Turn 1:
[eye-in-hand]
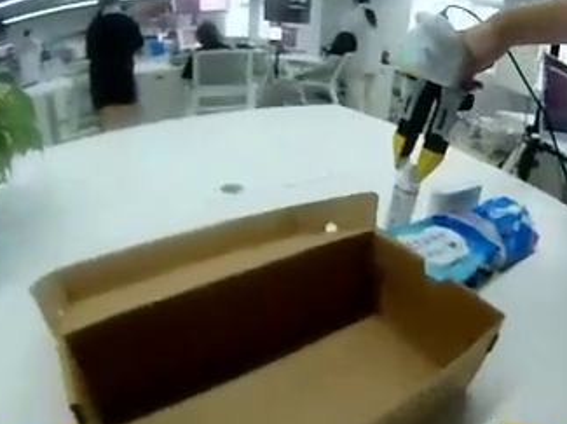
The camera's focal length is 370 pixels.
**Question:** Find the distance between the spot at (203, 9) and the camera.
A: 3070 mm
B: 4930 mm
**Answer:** A

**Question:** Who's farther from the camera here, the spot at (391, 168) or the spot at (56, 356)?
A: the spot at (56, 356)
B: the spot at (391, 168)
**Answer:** B

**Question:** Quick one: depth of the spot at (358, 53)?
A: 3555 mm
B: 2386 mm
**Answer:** A

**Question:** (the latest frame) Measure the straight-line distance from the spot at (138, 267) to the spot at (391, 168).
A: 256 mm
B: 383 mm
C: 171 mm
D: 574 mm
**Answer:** D

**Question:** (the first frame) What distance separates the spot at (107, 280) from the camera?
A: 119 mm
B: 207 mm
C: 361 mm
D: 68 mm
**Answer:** C

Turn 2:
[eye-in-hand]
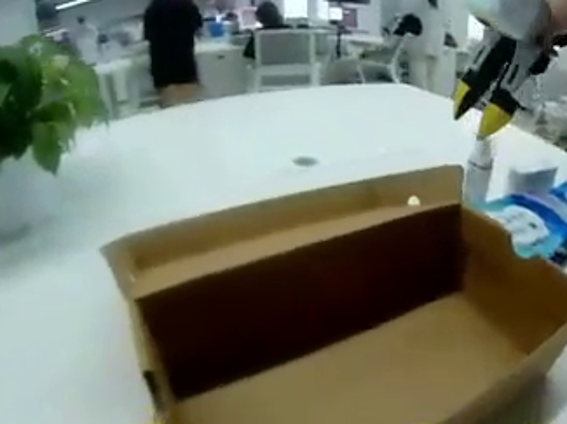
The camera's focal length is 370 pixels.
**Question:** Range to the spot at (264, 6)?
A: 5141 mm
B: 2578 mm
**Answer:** B

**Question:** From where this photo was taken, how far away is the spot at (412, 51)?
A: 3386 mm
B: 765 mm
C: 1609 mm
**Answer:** A

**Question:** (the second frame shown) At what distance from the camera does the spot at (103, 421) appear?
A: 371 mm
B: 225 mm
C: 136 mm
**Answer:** B

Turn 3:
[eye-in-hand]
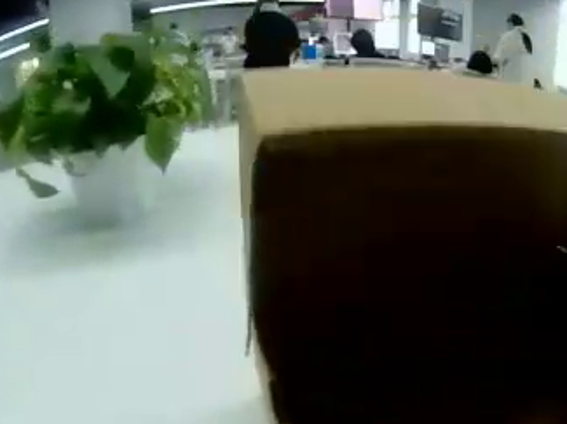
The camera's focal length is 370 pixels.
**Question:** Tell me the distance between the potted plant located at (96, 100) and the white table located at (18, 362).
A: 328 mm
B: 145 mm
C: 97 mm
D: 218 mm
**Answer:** A

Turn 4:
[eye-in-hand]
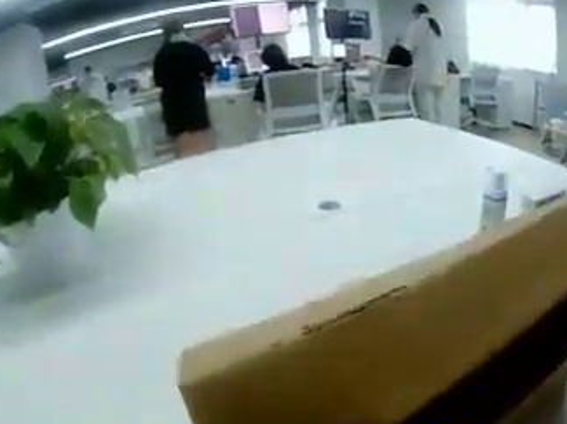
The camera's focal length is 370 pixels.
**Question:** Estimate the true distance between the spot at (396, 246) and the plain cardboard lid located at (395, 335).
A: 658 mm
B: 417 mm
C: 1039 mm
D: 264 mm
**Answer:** B

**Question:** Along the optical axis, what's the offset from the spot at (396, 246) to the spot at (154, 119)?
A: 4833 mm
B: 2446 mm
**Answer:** B

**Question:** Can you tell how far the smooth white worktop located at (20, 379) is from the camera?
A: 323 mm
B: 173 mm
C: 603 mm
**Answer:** A

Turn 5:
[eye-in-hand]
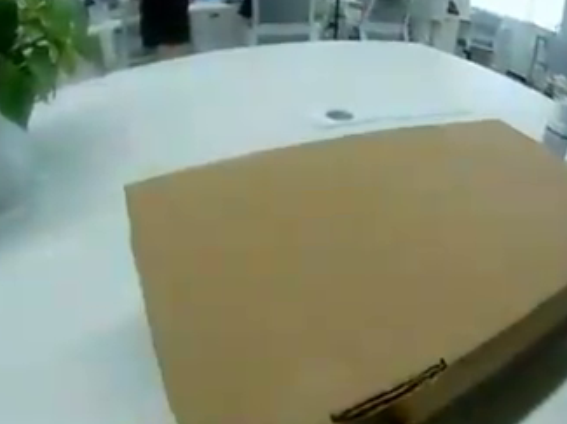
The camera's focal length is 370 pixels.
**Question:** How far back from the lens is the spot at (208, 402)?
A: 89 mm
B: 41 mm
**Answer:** A

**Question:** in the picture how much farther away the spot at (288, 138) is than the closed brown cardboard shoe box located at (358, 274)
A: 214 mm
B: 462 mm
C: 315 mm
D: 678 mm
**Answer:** C

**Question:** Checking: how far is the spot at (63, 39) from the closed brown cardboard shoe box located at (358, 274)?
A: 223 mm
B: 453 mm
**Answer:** B

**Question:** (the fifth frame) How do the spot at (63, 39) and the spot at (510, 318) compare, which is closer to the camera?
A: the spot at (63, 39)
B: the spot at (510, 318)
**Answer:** B

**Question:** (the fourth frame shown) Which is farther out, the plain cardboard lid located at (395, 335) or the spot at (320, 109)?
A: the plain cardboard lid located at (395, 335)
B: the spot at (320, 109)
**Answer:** B

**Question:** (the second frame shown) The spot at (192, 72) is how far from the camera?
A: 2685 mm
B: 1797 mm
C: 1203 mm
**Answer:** A

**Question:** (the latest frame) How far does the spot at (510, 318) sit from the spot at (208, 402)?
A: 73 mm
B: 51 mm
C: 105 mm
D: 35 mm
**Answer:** C

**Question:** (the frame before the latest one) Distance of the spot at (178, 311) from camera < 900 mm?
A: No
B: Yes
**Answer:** B

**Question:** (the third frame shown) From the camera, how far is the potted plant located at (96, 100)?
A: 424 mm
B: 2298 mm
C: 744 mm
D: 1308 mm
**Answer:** A

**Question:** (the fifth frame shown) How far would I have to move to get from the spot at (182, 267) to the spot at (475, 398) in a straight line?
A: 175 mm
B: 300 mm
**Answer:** A

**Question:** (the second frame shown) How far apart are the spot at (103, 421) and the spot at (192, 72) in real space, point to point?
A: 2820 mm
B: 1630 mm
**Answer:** A

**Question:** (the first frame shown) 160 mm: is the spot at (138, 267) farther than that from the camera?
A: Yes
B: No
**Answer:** A

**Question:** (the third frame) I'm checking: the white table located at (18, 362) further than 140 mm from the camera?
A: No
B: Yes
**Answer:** B

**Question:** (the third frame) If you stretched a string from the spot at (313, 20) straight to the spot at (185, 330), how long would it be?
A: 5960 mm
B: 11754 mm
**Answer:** A

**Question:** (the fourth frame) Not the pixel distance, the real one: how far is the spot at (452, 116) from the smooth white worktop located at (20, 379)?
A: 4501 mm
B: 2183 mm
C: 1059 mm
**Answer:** A

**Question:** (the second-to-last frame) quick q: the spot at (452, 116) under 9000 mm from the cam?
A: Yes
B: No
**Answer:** A

